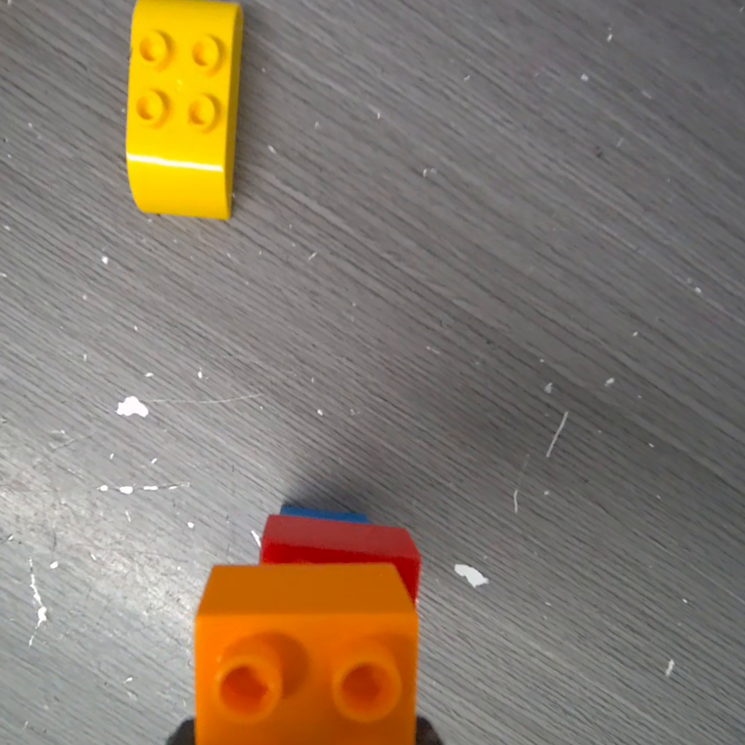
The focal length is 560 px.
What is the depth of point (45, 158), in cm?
19.3
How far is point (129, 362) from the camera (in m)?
0.198
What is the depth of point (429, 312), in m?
0.194
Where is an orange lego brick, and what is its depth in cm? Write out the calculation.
Position in the image: (303, 632)
Edges: (196, 741), (414, 741)
Size in pixels = 414 − 196 = 218 px
Physical size ≈ 3.0 cm
Distance = focal length × physical size / size in pixels = 560 × 3.0 / 218 = 7.7 cm
